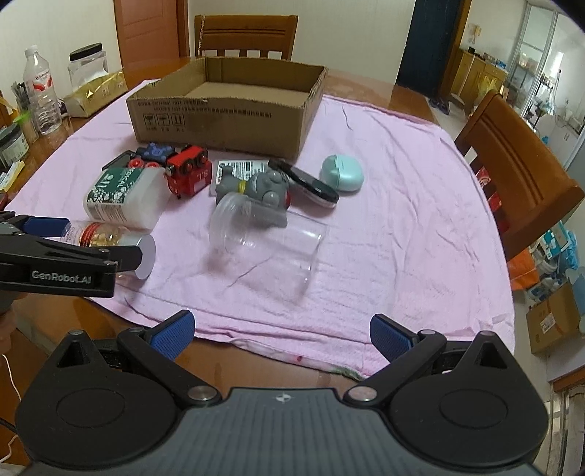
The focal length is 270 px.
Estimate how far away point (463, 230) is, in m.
0.287
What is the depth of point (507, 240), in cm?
32.7
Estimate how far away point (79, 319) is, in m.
0.194
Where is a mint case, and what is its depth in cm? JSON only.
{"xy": [342, 173], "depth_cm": 29.8}
